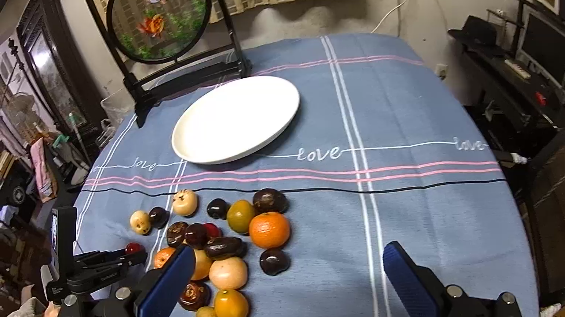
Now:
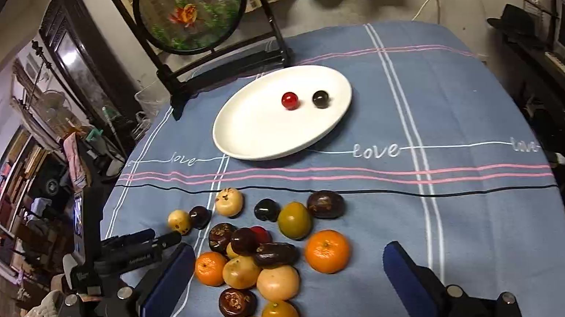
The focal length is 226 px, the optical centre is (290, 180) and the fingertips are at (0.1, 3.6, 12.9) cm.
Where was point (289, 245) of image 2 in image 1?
[237, 238]
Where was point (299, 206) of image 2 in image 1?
[246, 203]
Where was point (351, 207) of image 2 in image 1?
[293, 204]
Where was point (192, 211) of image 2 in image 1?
[151, 211]
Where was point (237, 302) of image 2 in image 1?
[192, 293]
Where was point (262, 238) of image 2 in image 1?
[213, 233]
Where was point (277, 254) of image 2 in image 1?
[225, 245]
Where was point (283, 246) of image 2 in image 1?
[231, 238]
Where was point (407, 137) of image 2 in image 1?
[349, 140]
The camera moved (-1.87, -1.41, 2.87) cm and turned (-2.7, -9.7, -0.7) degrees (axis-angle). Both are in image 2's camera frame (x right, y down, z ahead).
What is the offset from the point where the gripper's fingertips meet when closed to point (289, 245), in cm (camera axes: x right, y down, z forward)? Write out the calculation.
Same point in image 1: (237, 238)
Lens distortion: small
Corrected for the turn = (237, 238) rotated by (2.7, 9.7, 0.7) degrees = (276, 225)
Shift in y = 225 - 245 = -20 px
Pixels from centre = 225 - 180 = 45 px
Depth = (focal length * move down - pixels from centre * move ahead) / shift = (226 * (-1.41) - 45 * 2.87) / (-20) = (-318.66 - 129.15) / (-20) = -447.81 / (-20) = 22.4 cm
Right of the camera ≈ -0.1 cm
Down from the camera ≈ 6.7 cm
From the fingertips = (right, down, depth) - fingertips = (-0.1, 6.7, 22.4) - (0.1, 3.6, 12.9) = (-0.2, 3.1, 9.5) cm
Between the fingers? no
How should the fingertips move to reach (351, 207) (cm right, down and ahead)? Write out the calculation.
Same point in image 1: (293, 204)
Lens distortion: too large to triangulate
Depth by eye ≈ 25.9 cm
Right of the camera ≈ 7.2 cm
Down from the camera ≈ 3.2 cm
From the fingertips = (right, down, depth) - fingertips = (7.2, 3.2, 25.9) - (0.1, 3.6, 12.9) = (7.1, -0.4, 13.0) cm
Between the fingers? no
